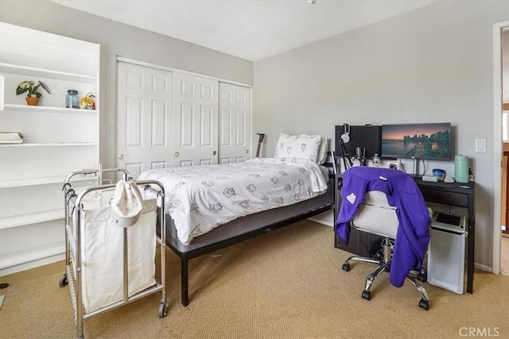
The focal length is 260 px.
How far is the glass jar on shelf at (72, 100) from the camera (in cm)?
262.5
